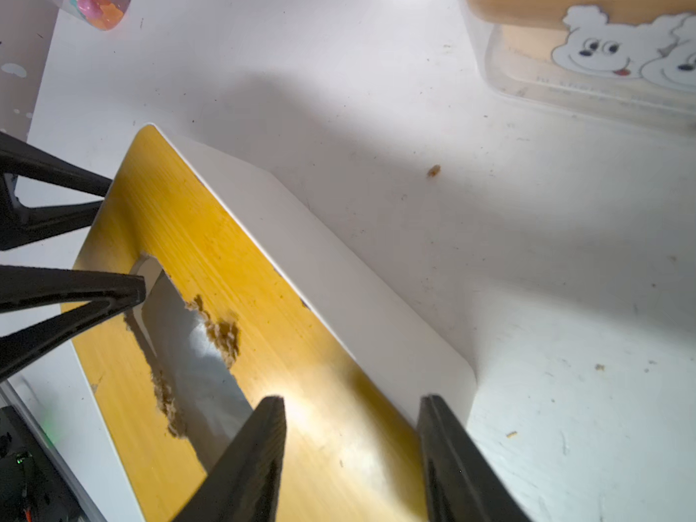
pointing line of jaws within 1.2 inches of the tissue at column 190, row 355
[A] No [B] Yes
[A]
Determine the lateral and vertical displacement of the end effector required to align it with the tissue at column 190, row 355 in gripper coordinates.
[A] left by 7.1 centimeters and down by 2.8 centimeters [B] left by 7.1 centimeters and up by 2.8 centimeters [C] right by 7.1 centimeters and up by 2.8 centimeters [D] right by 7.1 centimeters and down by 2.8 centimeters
[A]
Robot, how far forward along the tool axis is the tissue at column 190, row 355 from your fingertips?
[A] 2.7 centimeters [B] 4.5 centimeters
[B]
